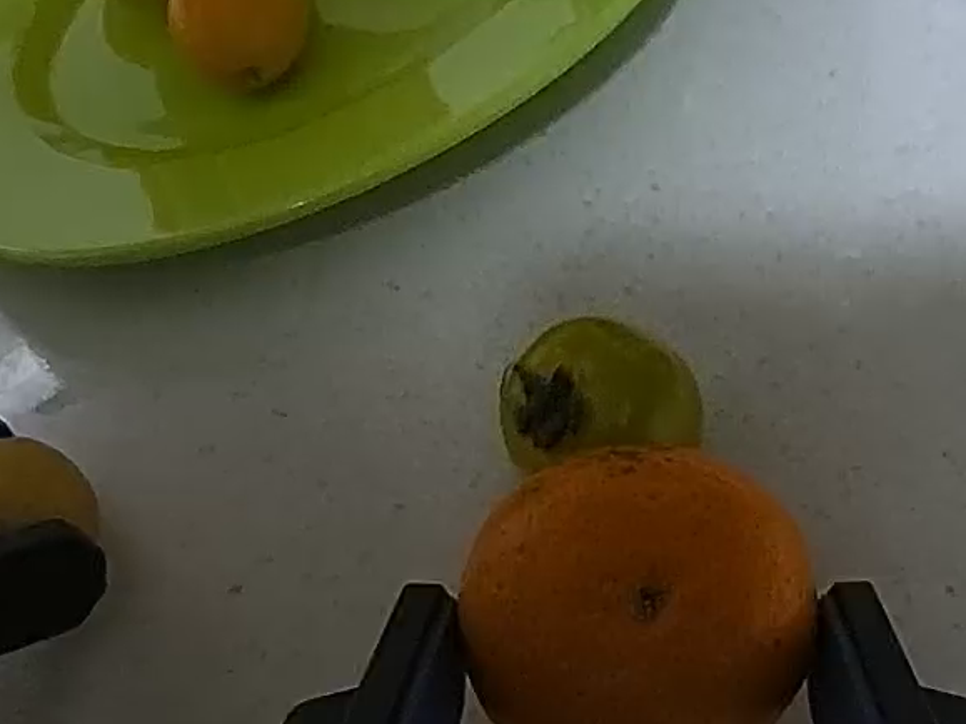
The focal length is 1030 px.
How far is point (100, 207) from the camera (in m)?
0.188
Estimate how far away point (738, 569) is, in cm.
10.8
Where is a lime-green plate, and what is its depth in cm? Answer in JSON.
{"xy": [59, 137], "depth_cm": 21.8}
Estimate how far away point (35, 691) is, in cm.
14.6
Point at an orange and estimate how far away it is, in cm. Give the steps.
Position in the image: (634, 588)
Edges: (466, 646), (813, 588)
Apparent span = √((813 − 466)² + (646 − 588)²) = 352 px
Real span ≈ 3.9 cm
Distance from the camera = focal length × real span / apparent span = 1030 × 3.9 / 352 = 11.4 cm
